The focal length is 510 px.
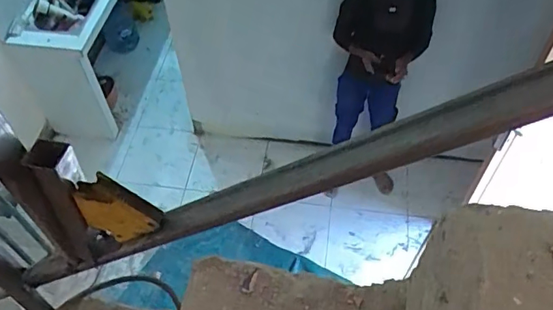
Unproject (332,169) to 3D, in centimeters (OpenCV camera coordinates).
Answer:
(4.0, 1.0, 36.7)

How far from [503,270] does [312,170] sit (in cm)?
14.5

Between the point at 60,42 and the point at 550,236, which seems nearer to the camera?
the point at 550,236

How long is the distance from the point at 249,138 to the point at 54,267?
7.349 feet

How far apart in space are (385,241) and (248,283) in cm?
233.0

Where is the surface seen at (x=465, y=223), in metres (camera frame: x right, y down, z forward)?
(0.133, 0.049, 0.358)

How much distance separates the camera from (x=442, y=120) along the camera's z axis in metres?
0.323

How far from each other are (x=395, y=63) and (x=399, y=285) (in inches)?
63.74

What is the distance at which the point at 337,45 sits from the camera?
2.037m

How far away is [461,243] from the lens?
35.2 centimetres

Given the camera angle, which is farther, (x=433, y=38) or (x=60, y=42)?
(x=60, y=42)

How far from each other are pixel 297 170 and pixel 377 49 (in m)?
1.709

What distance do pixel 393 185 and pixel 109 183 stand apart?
2.335m

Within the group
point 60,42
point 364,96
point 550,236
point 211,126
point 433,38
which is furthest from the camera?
point 211,126

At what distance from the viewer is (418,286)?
1.423 ft

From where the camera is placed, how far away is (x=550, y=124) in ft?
6.729

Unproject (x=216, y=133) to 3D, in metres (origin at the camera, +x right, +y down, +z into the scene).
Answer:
(-0.347, -0.126, 2.912)

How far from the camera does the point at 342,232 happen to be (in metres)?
2.798

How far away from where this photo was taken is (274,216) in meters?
2.788

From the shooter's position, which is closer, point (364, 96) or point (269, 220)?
point (364, 96)

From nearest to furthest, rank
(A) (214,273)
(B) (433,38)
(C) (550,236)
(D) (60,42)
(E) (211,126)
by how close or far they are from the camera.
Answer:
(C) (550,236)
(A) (214,273)
(B) (433,38)
(D) (60,42)
(E) (211,126)

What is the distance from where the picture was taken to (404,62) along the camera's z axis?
2.042 metres

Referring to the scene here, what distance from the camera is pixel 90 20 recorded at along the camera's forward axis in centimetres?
267.7
